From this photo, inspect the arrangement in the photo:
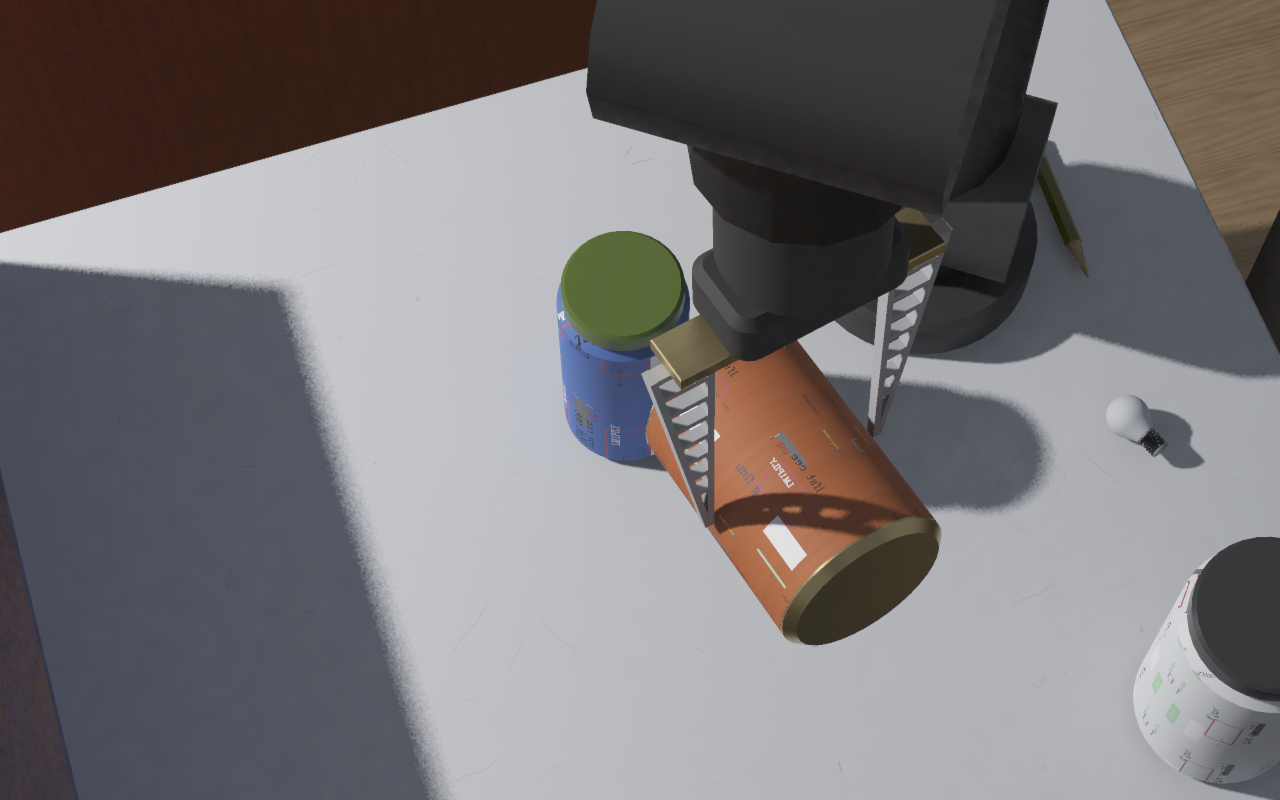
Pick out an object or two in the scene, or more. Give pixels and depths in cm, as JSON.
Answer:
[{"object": "pencil", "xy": [1061, 213], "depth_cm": 142.1}, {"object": "bulb", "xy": [1134, 423], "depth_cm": 135.2}]

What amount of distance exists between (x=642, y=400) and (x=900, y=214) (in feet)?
1.410

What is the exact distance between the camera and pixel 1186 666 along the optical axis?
1189 mm

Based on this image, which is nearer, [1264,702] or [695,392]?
[695,392]

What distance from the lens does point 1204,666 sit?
1178mm

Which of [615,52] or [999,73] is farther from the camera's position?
[999,73]

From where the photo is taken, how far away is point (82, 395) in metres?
1.386

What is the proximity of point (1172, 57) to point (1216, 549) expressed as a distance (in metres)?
1.221

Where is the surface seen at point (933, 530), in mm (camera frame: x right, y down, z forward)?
(113, 50, 944)

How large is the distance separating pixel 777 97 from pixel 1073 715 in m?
0.683

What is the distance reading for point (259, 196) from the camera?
1.440 metres

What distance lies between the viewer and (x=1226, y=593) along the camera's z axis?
3.861 ft

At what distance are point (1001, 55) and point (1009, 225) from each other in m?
0.151

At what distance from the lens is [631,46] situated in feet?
2.303

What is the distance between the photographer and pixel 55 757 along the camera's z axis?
1.532 meters

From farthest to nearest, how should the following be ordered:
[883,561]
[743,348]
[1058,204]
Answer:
1. [1058,204]
2. [883,561]
3. [743,348]

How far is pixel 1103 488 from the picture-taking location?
1359 mm

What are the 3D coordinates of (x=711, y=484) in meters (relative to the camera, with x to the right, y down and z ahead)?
(0.027, 0.032, 0.932)
